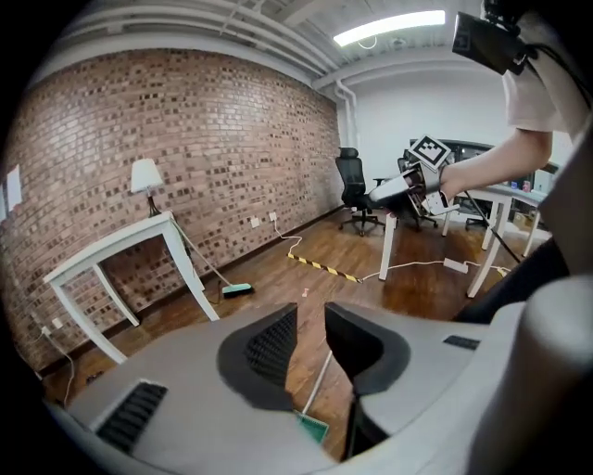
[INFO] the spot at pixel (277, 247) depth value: 1.72 meters
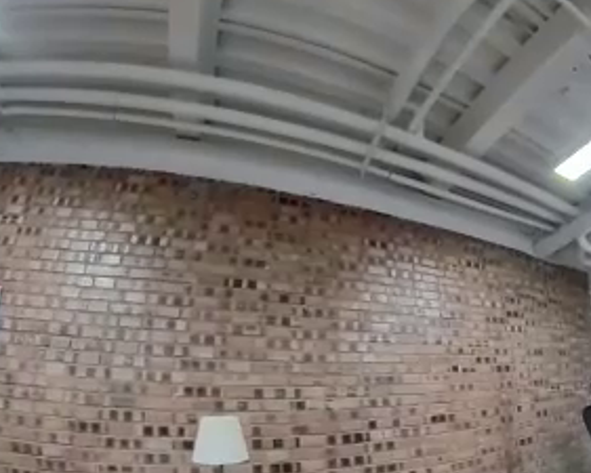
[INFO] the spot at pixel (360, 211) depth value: 2.05 meters
